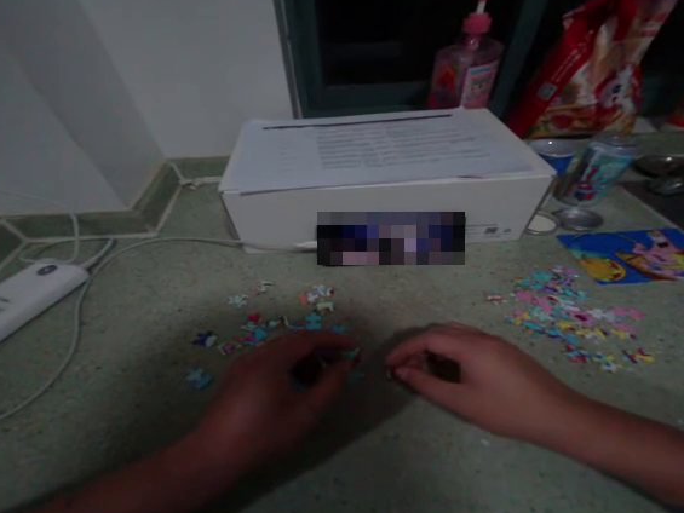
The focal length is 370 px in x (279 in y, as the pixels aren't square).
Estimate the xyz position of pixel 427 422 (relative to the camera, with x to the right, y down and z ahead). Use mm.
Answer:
(68, 173, 306)

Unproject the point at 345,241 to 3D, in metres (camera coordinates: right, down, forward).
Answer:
(0.003, -0.022, 0.420)

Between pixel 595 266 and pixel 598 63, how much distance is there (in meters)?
0.367

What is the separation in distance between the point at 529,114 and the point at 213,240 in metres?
0.548

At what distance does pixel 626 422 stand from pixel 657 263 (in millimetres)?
294

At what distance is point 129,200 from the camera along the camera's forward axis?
490 mm

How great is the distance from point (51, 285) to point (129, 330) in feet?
0.412

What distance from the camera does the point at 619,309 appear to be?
38.1 centimetres

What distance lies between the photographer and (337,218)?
414 mm

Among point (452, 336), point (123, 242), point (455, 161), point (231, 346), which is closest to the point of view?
point (452, 336)

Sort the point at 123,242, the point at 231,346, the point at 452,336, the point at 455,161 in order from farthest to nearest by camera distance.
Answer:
the point at 123,242
the point at 455,161
the point at 231,346
the point at 452,336

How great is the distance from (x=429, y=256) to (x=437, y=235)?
0.110 feet

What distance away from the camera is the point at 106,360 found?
361 mm

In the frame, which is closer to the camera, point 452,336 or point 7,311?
point 452,336

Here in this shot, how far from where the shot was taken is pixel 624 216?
499mm

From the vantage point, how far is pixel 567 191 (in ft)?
1.729

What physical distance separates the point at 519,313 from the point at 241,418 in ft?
0.936

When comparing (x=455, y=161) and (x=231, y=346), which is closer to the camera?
(x=231, y=346)

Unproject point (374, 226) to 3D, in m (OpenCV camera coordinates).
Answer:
(0.036, -0.044, 0.422)

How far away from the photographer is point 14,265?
474 mm

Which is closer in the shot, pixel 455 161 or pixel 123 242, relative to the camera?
pixel 455 161

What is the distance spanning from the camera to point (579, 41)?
19.59 inches

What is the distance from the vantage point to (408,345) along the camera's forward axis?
0.310 metres
